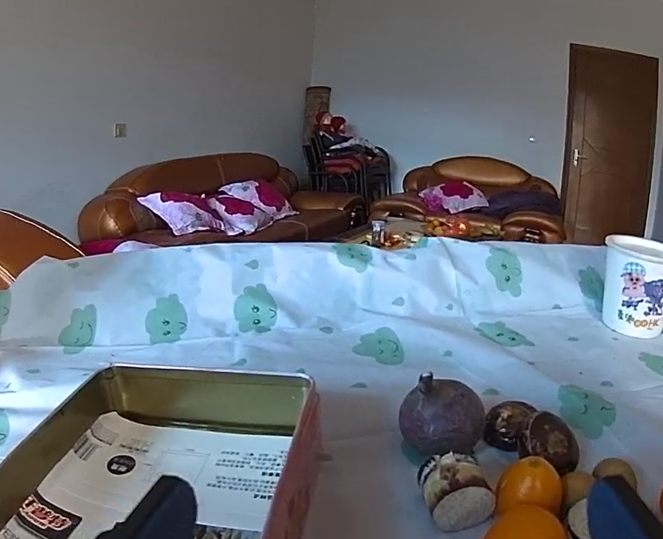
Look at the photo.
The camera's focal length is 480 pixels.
### Check whether the spot at 24,236 lies at a greater depth than the spot at 180,173. Return a boolean.
False

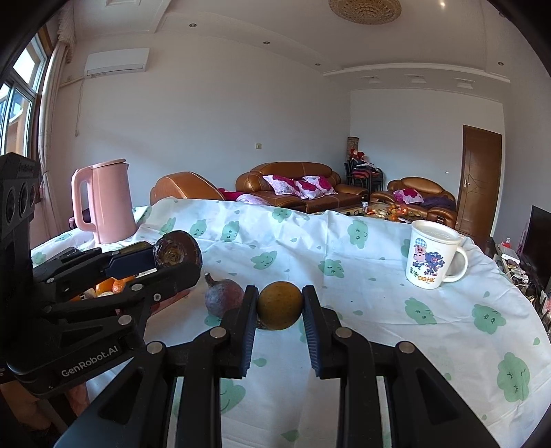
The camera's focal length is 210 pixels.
### Check whether the spot at 345,109 lies at a greater depth than the spot at 138,108. Return a boolean.
True

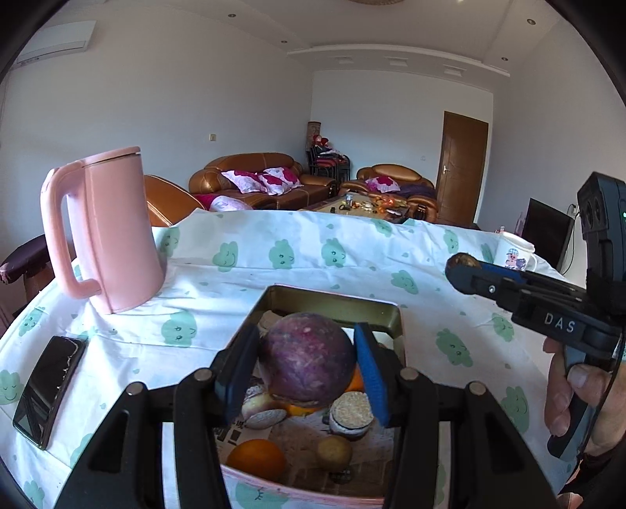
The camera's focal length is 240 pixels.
### Check whether the spot at 179,231 lies at a greater depth than the spot at 491,372. Return a boolean.
True

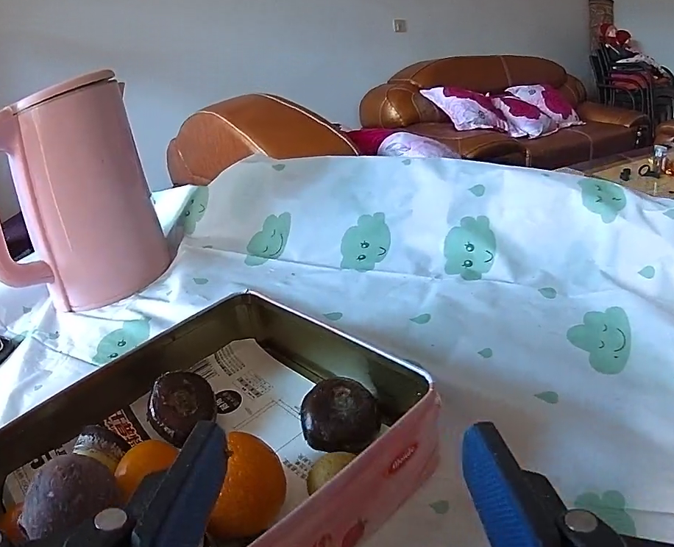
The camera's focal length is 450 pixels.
### Check whether the spot at 627,358 lies at a greater depth than the spot at 402,247. Return a boolean.
False

